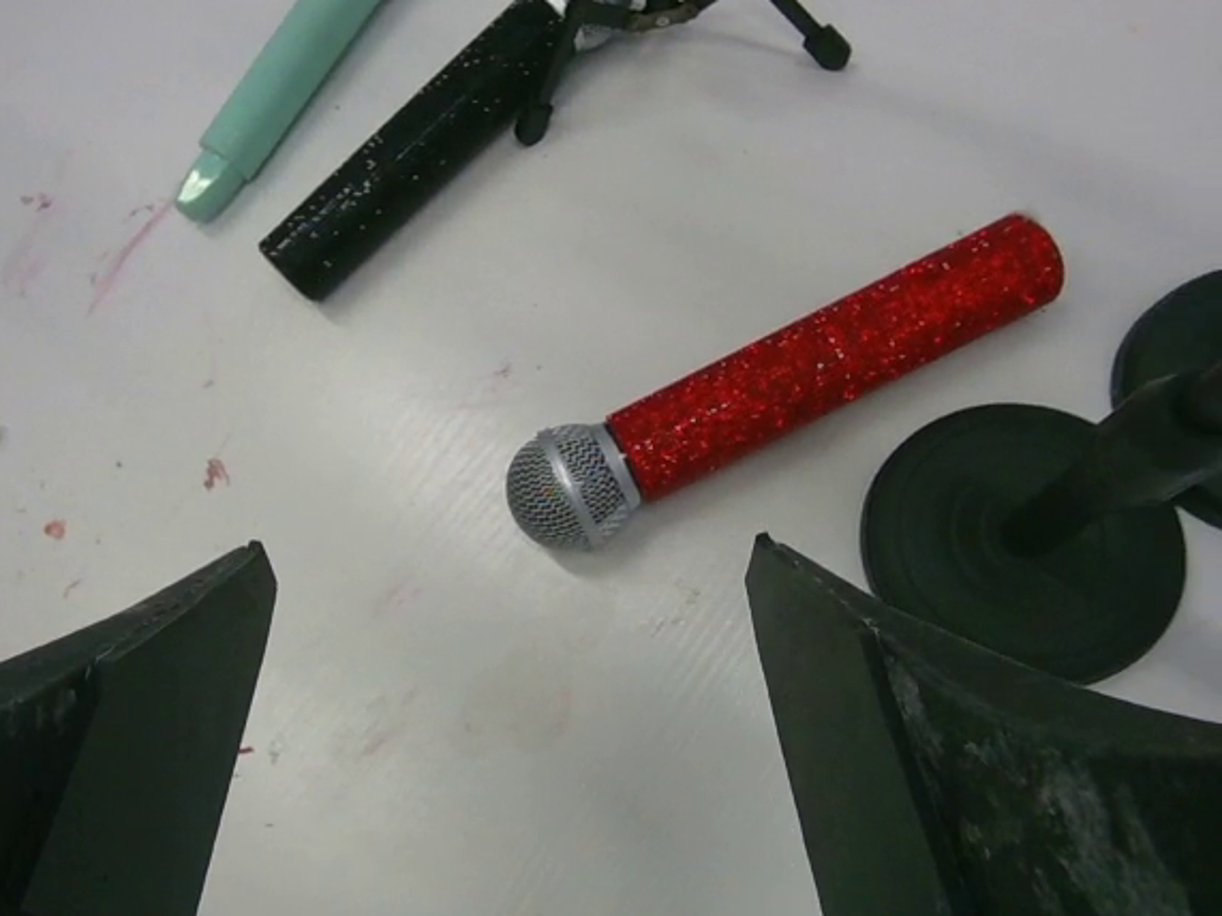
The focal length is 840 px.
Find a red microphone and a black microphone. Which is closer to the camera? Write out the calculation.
Red microphone: at (583, 476), depth ≈ 31.9 cm
Black microphone: at (478, 95), depth ≈ 40.6 cm
Compare the depths: 31.9 < 40.6
Answer: red microphone
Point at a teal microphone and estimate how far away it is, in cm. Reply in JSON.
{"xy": [330, 11], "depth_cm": 45.6}
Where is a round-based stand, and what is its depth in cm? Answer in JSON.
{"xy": [1077, 611], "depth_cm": 29.4}
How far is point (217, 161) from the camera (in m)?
0.45
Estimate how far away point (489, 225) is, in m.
0.42
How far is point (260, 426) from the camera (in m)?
0.42
